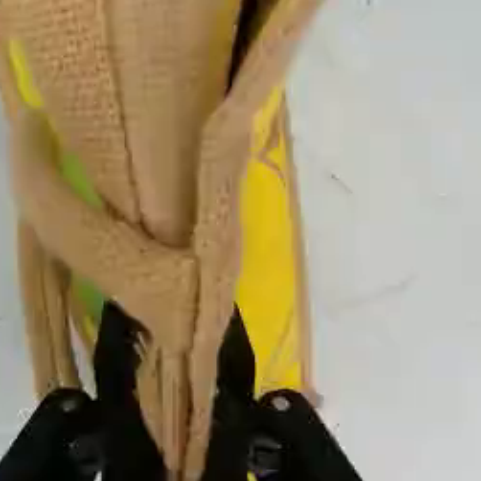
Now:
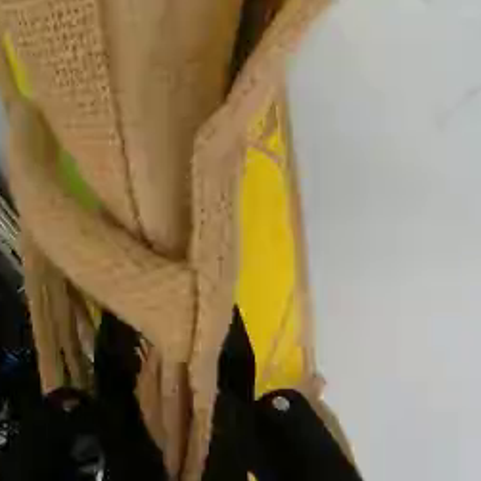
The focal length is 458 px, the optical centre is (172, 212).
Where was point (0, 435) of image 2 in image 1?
out of view
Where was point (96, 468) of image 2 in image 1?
on the gripper
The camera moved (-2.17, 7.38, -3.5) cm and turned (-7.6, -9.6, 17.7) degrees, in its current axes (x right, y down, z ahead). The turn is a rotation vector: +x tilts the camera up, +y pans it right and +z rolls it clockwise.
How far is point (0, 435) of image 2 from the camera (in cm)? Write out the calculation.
Same point in image 1: out of view, so can't triangulate
Estimated depth ≈ 54.7 cm
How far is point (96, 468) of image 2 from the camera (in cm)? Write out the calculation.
Same point in image 1: it moves with the camera, so can't triangulate
Estimated depth ≈ 12.2 cm
